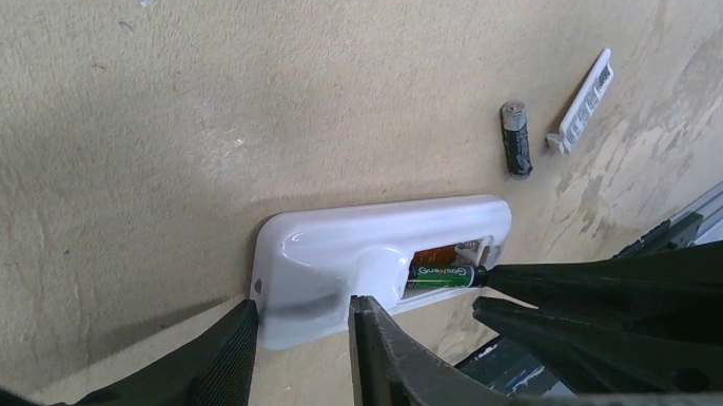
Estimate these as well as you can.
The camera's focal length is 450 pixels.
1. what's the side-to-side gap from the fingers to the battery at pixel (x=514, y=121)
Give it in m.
It's 0.090 metres right.
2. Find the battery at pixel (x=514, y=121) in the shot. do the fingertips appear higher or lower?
In the shot, the fingertips appear lower than the battery at pixel (x=514, y=121).
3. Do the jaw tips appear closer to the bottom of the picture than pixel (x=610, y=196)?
Yes.
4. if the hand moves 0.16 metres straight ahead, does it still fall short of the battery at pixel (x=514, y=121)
No.
